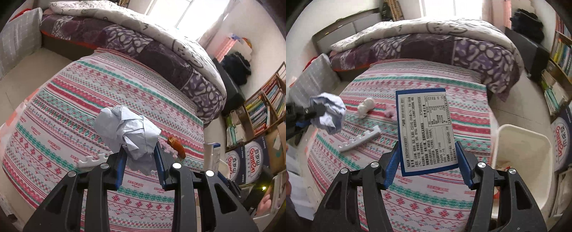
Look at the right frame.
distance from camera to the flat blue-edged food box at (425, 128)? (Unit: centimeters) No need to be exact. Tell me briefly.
Looks like 11cm.
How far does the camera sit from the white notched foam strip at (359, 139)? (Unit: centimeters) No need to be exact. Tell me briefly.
Close to 23cm.
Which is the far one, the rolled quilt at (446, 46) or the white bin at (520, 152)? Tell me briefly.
The rolled quilt is deeper.
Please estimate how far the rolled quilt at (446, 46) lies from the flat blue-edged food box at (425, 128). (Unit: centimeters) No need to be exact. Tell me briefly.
roughly 43cm
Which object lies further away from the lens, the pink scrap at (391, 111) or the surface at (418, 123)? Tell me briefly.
I'd go with the pink scrap at (391, 111).
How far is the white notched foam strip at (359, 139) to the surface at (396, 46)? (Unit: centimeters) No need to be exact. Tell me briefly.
About 48cm, straight-line.
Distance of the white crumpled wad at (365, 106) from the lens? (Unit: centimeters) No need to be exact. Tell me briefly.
Somewhere near 28cm.
